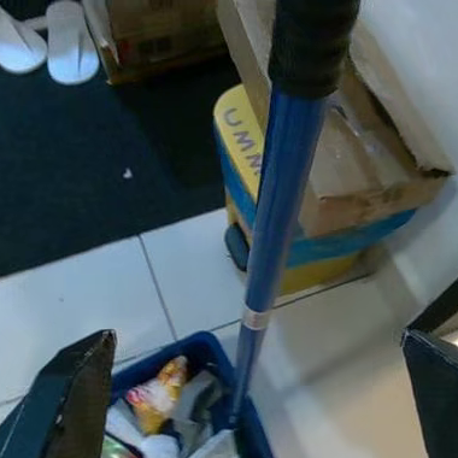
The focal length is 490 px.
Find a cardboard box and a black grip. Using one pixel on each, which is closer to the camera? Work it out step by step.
Cardboard box: pixel (367, 177), depth ≈ 52.2 cm
Black grip: pixel (310, 36), depth ≈ 12.6 cm
Compare the depths: 12.6 < 52.2
Closer to the camera: black grip
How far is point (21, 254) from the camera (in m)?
0.862
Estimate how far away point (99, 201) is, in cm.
90.1
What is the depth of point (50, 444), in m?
0.072
